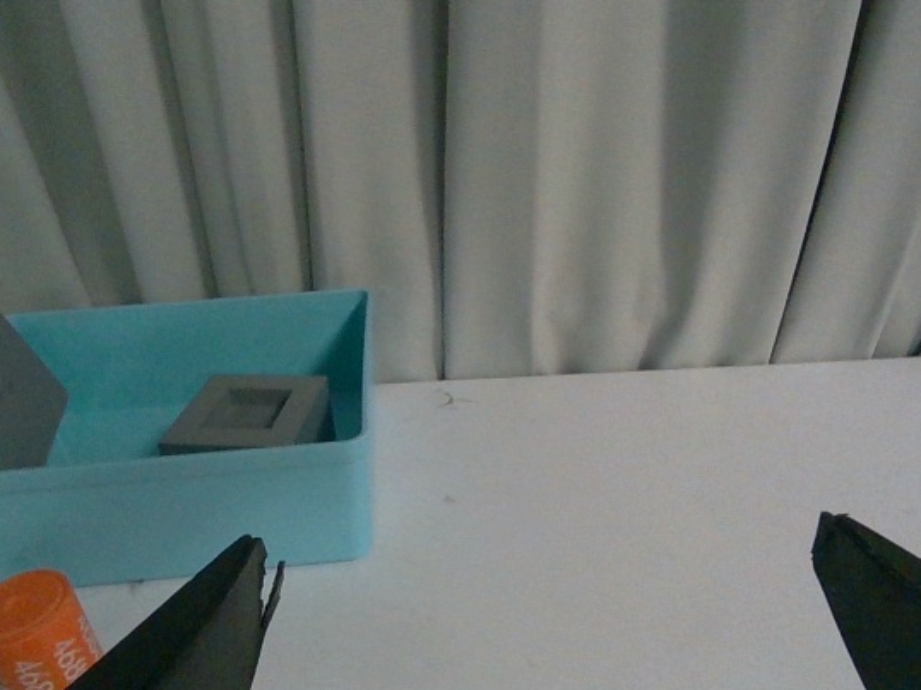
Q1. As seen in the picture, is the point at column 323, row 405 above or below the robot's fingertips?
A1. The point at column 323, row 405 appears above the robot's fingertips in the picture.

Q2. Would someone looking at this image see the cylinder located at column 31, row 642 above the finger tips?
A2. No.

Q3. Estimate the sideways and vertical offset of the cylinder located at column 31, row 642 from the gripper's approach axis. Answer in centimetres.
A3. It's 20.5 cm left and 18.9 cm down.

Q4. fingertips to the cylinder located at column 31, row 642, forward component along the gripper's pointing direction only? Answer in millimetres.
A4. Roughly 134 mm.

